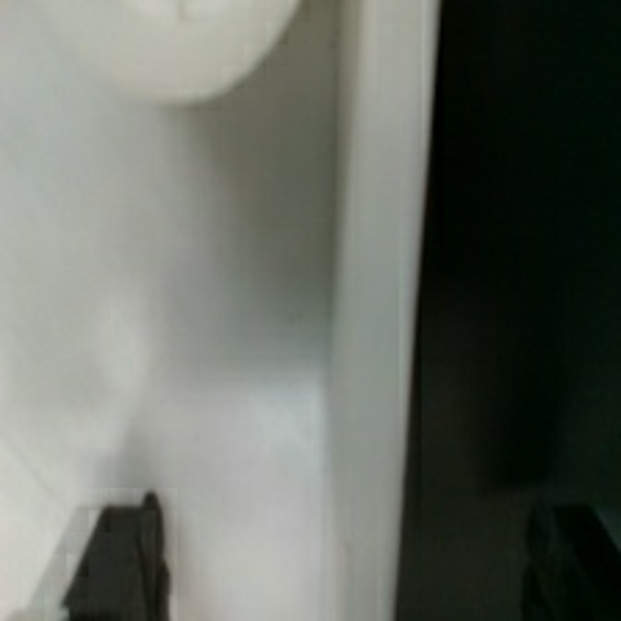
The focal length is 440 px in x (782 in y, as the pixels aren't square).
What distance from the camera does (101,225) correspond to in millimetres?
78

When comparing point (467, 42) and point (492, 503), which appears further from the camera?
point (492, 503)

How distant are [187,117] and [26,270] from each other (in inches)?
1.32

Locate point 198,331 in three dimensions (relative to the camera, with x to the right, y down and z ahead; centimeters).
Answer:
(-2.2, 0.3, 8.3)

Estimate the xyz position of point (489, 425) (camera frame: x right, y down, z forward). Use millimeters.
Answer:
(37, 14, 92)

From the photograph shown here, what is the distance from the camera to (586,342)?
0.292 feet

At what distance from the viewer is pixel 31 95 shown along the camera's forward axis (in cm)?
7.2

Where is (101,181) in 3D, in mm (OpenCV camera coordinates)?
(-37, -12, 76)

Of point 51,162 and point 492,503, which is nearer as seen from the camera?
point 51,162

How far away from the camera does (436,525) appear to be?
0.10m

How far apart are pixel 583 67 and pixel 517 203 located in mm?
17

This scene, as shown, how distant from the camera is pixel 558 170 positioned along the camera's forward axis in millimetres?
81

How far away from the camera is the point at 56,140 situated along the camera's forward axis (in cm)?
7.4

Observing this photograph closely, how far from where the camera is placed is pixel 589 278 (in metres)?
0.09

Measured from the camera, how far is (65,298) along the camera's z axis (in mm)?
80

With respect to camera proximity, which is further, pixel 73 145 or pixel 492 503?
pixel 492 503

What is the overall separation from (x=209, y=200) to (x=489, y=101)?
5.0cm

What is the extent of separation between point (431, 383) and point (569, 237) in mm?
30

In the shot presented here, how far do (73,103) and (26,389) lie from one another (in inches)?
1.31

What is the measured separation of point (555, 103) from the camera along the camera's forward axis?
0.08 m

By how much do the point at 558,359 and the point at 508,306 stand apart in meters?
0.01
